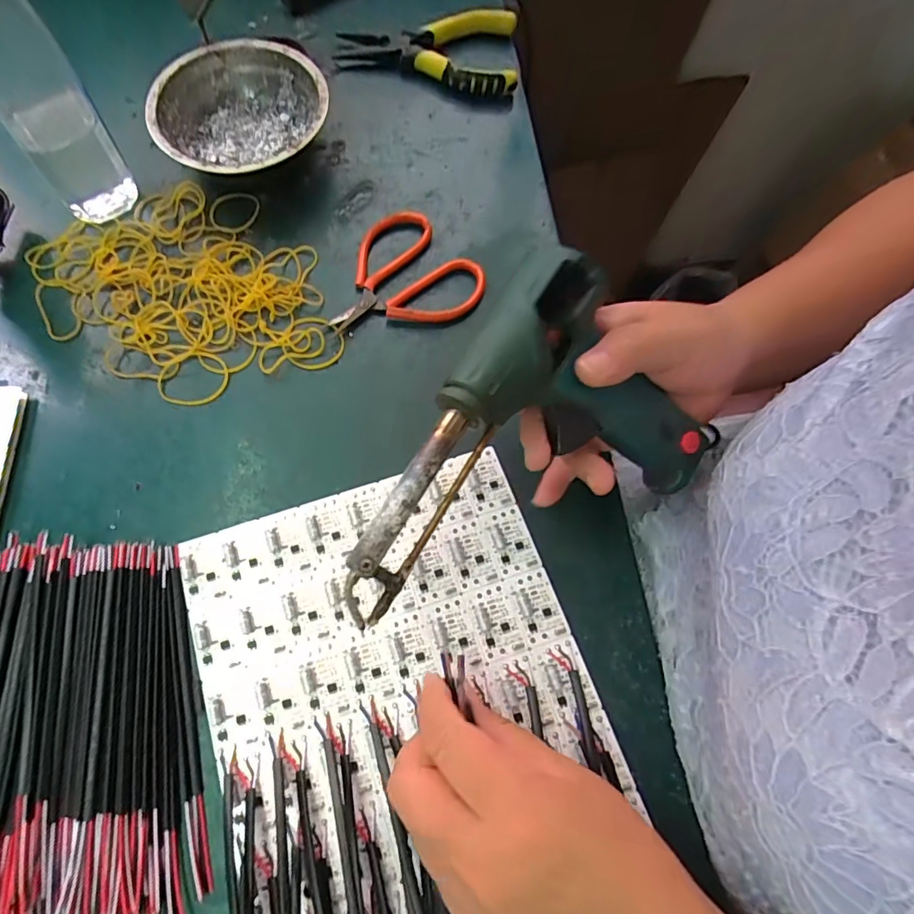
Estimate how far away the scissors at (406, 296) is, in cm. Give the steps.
Edges: (329, 326), (484, 271)
True span across the view ≈ 11.7 cm
Span in the image = sqrt((484 - 329)^2 + (326 - 271)^2) = 164 px
Focal length ≈ 480 px
Depth = focal length * true span / span in the image = 480 * 11.7 / 164 = 34.2 cm
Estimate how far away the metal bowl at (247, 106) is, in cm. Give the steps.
Edges: (144, 107), (329, 106)
True span across the view ≈ 14.0 cm
Span in the image = sqrt((329 - 144)^2 + (107 - 106)^2) = 185 px
Depth = focal length * true span / span in the image = 480 * 14.0 / 185 = 36.3 cm
